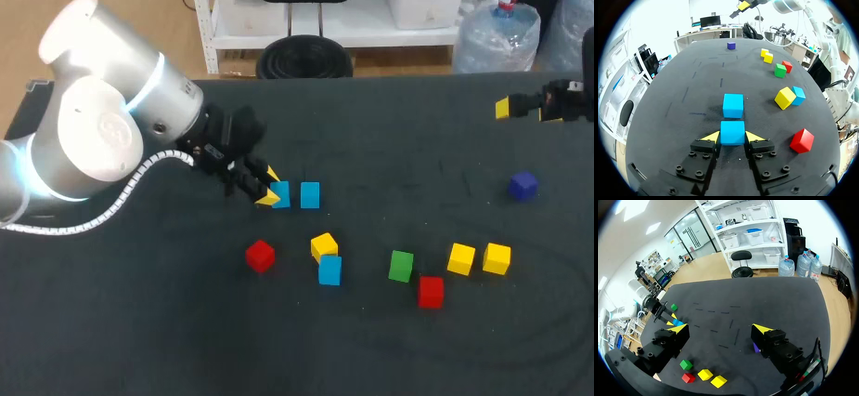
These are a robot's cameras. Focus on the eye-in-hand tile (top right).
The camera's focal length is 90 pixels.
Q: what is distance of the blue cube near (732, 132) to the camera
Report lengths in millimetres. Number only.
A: 99
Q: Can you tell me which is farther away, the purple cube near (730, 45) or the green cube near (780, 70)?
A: purple cube
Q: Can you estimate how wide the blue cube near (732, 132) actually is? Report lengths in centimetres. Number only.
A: 3.0
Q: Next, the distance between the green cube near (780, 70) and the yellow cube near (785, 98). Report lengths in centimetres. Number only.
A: 11.2
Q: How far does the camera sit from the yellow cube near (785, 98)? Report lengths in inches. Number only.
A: 5.5
